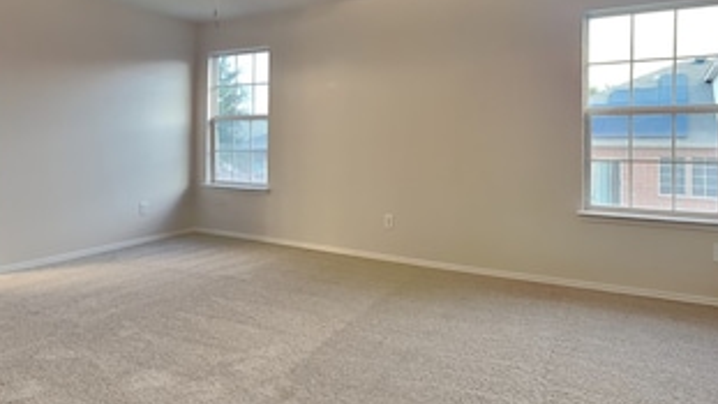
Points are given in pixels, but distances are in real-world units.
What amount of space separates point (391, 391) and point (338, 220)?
8.93 feet

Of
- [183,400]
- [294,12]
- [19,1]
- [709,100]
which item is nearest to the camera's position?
[183,400]

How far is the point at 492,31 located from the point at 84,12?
3.76 meters

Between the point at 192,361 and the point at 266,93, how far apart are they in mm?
3319

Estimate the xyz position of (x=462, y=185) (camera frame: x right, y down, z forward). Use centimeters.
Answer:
(91, -18, 422)

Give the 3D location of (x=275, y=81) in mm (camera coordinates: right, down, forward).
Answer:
(-859, -1311, 5153)

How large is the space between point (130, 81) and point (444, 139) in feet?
10.8

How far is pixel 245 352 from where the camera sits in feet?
9.03

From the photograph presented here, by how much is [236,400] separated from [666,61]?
11.4 feet

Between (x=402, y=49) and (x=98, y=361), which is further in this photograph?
(x=402, y=49)

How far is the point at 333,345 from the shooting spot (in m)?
2.83

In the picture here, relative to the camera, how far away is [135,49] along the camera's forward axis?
16.6ft

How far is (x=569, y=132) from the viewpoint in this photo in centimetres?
370

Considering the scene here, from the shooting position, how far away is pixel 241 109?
559 centimetres

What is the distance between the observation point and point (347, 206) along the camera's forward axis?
16.0 feet

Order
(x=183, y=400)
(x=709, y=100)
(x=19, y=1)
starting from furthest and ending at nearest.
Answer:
(x=19, y=1)
(x=709, y=100)
(x=183, y=400)

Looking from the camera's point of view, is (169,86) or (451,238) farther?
(169,86)

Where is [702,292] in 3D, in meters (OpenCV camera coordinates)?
(2.37, 0.59, 3.39)

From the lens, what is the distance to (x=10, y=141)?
4.25 m

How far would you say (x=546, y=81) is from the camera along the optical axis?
3737mm

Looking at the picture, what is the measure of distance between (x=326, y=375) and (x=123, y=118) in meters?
3.83

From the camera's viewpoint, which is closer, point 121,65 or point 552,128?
point 552,128

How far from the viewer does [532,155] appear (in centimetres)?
387
